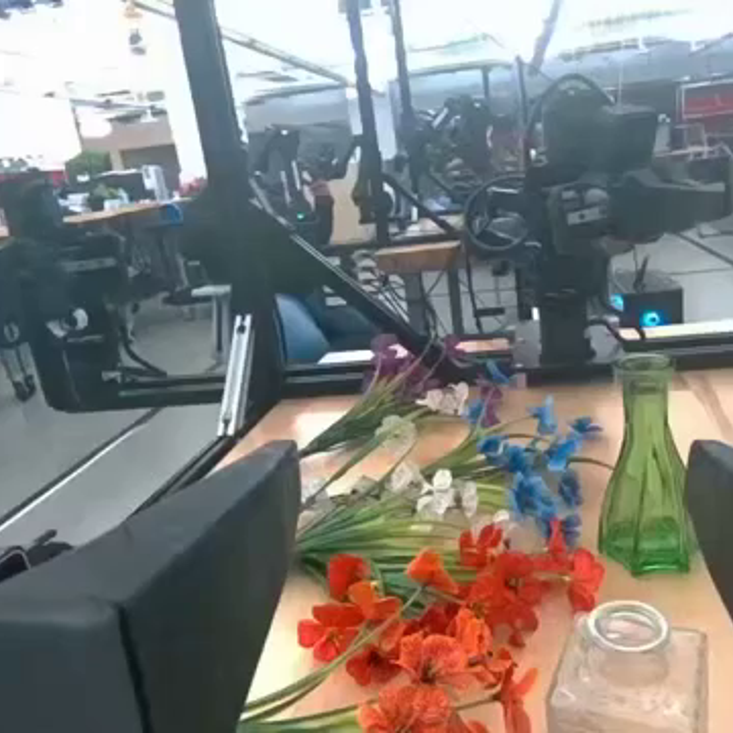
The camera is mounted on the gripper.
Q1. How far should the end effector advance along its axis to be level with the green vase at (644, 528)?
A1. 248 mm ahead.

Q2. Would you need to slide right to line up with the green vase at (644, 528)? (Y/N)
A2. Y

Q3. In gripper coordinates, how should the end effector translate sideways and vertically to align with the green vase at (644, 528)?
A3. Go 112 mm to the right and 181 mm down.

